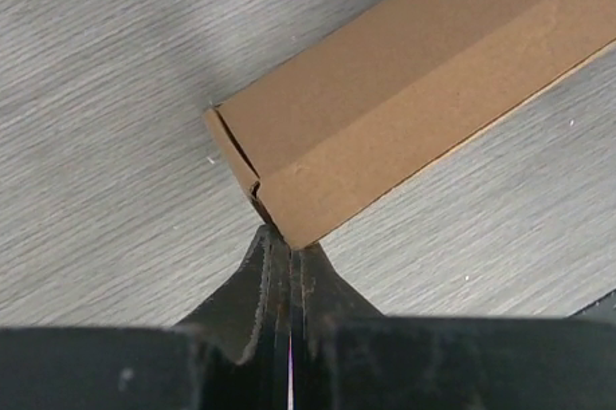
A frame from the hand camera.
my fingertips and the box near [506, 18], less than 3.6 cm apart? Answer: no
